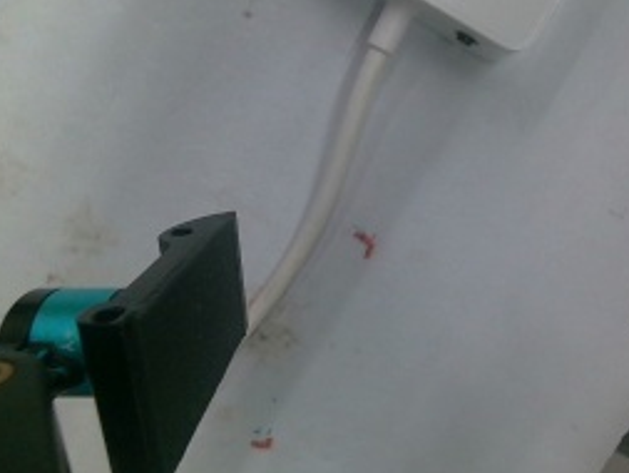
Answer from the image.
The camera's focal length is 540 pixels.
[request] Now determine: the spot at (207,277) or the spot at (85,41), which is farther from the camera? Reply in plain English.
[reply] The spot at (85,41) is more distant.
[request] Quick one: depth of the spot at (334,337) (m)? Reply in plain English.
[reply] Its depth is about 0.22 m.
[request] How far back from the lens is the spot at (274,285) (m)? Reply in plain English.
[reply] It's roughly 0.21 m from the lens.
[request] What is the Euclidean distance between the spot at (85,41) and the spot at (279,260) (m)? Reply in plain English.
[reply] 0.10 m or so.
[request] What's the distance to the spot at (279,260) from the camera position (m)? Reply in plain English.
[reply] It's 0.21 m away.
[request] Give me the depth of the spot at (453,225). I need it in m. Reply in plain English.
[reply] I'd estimate 0.21 m.
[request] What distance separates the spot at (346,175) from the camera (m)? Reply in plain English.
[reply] The spot at (346,175) sits about 0.20 m away.
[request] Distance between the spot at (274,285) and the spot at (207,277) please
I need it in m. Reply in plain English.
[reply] About 0.12 m, straight-line.
